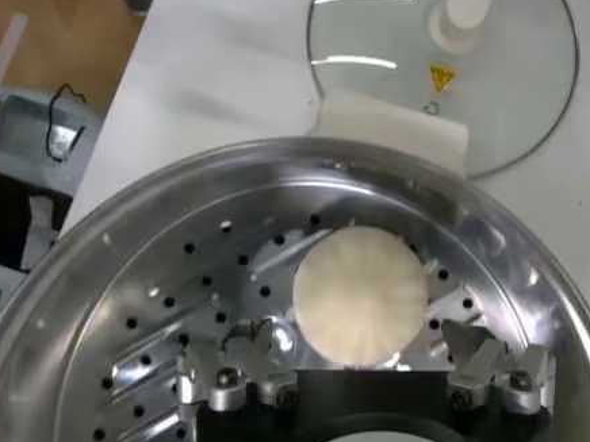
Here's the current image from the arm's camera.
The bun at 359,295 appears at a camera distance of 0.218m.
From the camera's viewpoint, the closer of point 119,145 and point 38,339 is point 38,339.
From the bun at 359,295 to point 171,196 it is 0.102m.
Point 66,106 is at a depth of 1.004m.
Point 500,323 has a depth from the camera of 0.259m.
Seen from the camera, point 99,248 lies at a depth of 0.219m.
Straight-line distance, point 226,31 to point 99,248: 0.321m.
Point 171,196 appears at a camera distance of 0.214m.
